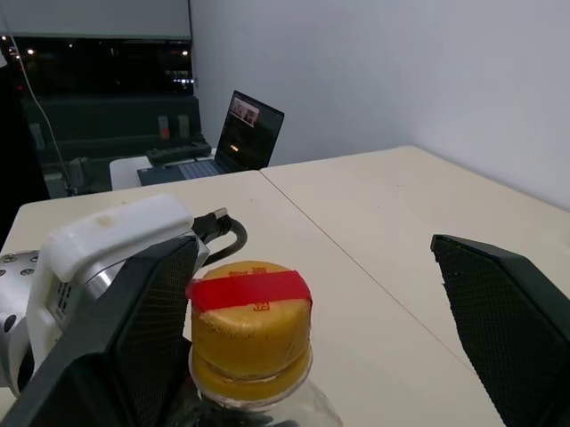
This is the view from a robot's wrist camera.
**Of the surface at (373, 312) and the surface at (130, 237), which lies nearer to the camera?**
The surface at (130, 237).

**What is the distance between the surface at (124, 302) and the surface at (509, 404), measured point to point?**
~7.8 cm.

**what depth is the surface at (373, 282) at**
~38.7 cm.

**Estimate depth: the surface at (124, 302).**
~6.3 cm.

